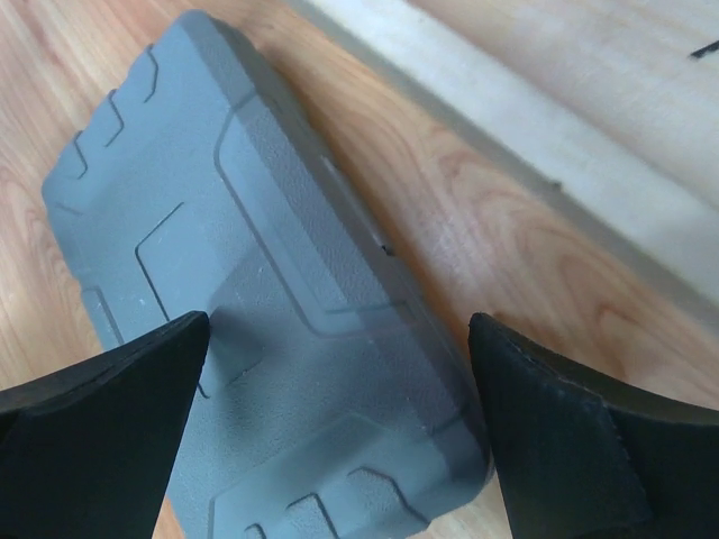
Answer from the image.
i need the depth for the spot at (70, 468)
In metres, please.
0.078 m.
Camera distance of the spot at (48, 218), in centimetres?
19.2 cm.
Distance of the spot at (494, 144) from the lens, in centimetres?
11.5 cm.
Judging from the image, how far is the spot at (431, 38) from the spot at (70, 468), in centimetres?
12.7 cm.
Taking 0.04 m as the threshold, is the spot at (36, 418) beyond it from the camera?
Yes.
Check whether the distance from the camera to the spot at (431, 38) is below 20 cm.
Yes.
